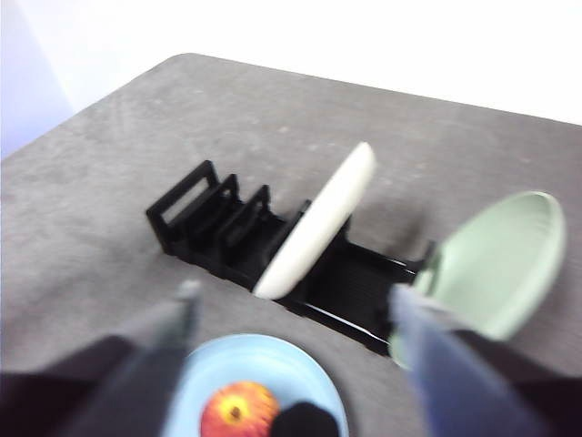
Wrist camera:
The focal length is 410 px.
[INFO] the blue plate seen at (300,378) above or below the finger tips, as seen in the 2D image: below
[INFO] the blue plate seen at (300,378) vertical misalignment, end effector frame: 229 mm down
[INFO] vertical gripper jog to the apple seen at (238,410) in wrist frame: 199 mm down
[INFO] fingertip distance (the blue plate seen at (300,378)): 312 mm
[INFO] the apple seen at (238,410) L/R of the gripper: left
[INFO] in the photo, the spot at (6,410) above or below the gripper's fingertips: below
